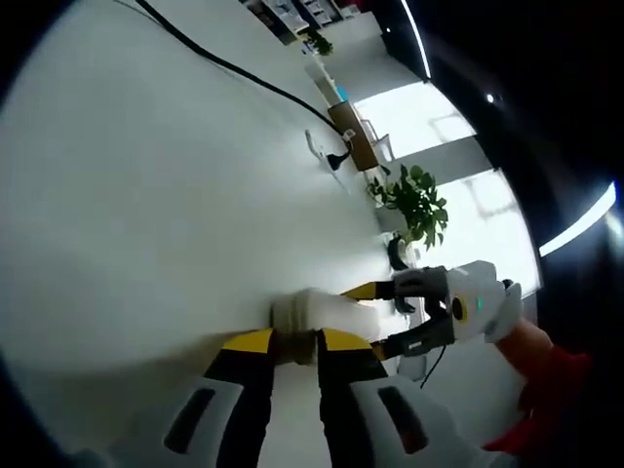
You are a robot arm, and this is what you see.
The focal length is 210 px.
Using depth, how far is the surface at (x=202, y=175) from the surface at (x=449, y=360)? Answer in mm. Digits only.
2289
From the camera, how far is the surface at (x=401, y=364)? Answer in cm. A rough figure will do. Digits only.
56
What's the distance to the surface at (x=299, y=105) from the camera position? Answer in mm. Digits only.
389
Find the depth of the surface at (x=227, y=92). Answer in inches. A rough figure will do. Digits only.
7
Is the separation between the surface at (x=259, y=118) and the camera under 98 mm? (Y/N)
N
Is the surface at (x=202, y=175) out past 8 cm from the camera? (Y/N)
Y
